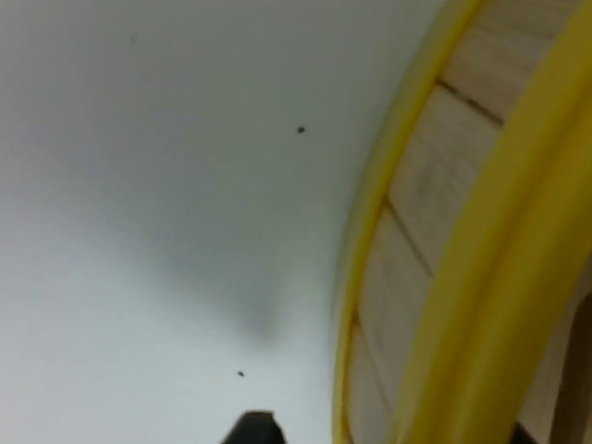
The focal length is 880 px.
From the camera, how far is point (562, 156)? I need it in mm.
71

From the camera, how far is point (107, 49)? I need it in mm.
116

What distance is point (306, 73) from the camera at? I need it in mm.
118

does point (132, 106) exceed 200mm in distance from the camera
no

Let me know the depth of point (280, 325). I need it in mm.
127

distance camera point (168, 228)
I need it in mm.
123

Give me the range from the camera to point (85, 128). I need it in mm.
119

